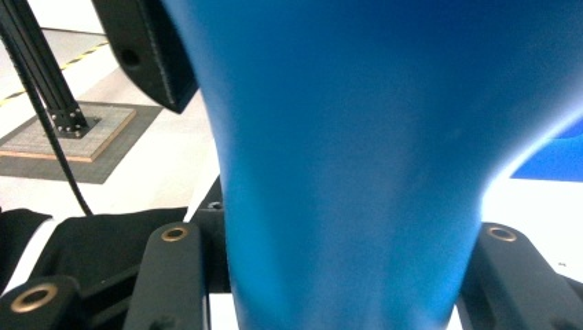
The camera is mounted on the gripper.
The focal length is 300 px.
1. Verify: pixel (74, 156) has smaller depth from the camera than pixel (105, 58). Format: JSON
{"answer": true}
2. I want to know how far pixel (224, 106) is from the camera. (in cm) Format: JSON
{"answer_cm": 4.8}
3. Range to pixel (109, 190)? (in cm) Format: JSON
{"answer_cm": 108.1}
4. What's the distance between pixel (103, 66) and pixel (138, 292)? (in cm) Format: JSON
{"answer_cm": 233.9}
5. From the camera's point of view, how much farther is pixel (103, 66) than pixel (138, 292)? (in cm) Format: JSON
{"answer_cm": 189.3}
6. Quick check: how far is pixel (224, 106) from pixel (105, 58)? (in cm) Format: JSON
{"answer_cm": 249.4}
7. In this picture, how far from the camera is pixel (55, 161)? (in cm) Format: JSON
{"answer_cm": 116.4}
